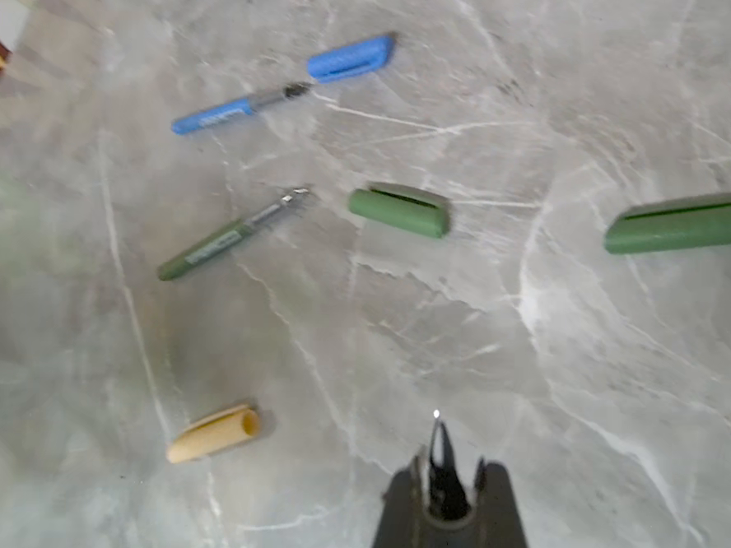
### depth of the point at column 385, row 290
28.5 centimeters

### Work out which of the tan cap at column 214, row 434 and the point at column 514, row 80 is closer to the camera.
The point at column 514, row 80

### So how far away from us is the point at column 714, row 331 in this picture?
19.6 centimeters

### Please give distance of the tan cap at column 214, row 434 from the point at column 514, row 80.
23.4 centimeters

